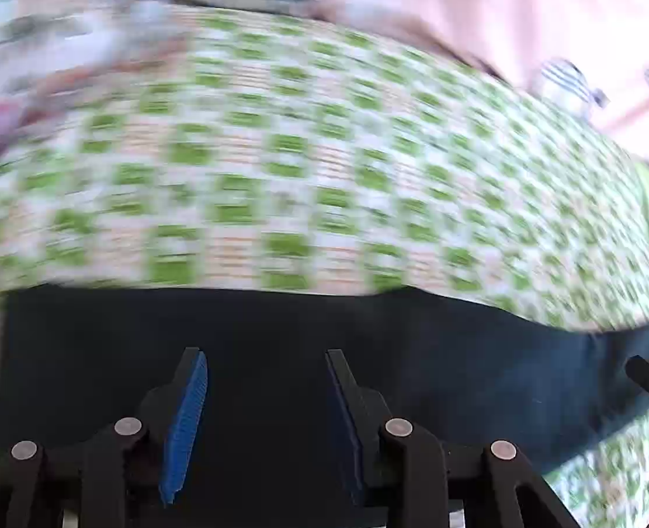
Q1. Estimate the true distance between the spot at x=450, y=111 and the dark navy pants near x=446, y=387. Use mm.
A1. The distance is about 322 millimetres.

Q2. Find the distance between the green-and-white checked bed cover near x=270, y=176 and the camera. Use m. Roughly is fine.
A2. That's 0.29 metres.

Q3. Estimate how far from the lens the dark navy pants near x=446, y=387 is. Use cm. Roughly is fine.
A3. Roughly 24 centimetres from the viewpoint.

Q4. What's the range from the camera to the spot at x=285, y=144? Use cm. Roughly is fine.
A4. That's 31 centimetres.

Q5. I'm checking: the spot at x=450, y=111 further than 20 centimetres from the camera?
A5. yes

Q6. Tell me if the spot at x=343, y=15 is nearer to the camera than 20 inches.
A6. yes

